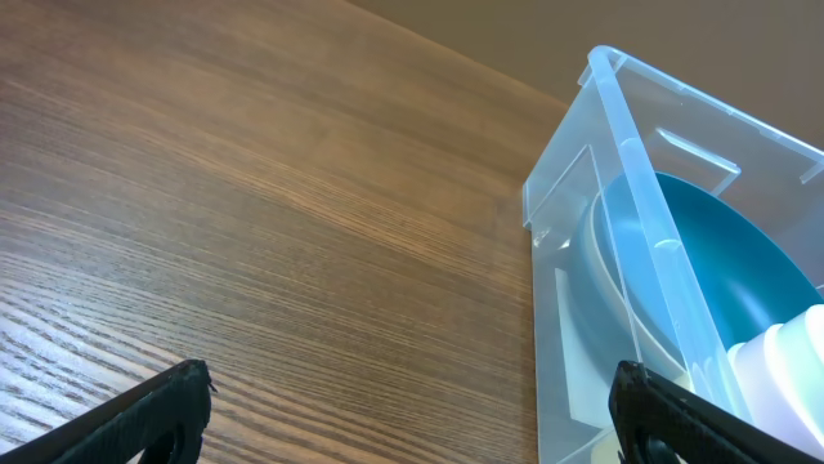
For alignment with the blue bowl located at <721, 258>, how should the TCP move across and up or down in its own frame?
right: 26.3 centimeters; down: 10.3 centimeters
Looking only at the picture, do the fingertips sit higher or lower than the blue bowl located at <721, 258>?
lower
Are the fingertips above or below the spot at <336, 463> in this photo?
above
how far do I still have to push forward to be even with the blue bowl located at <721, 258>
approx. 23.8 centimeters
